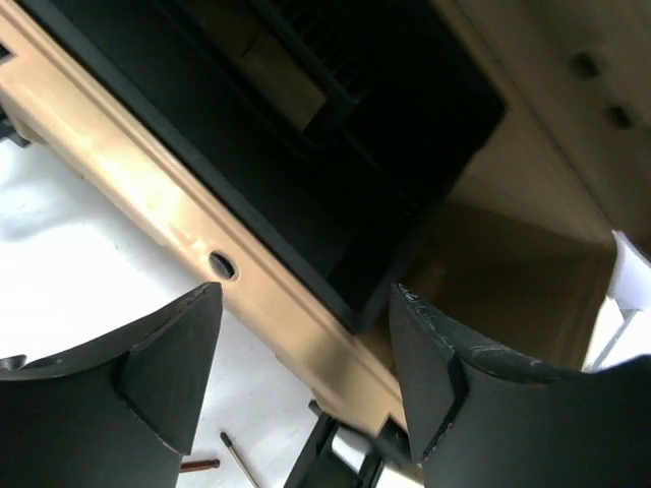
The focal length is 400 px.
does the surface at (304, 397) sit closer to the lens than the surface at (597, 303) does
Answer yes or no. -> no
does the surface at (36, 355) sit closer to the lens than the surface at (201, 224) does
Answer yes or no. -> no
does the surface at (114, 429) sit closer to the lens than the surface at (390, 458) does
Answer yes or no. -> yes
